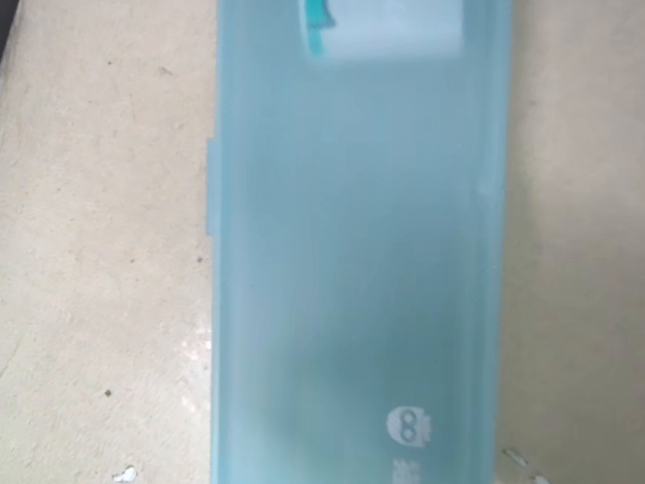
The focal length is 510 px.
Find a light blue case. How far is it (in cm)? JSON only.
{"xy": [356, 243], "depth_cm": 13.1}
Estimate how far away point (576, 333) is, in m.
0.131
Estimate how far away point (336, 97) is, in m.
0.131
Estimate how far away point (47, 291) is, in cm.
17.8
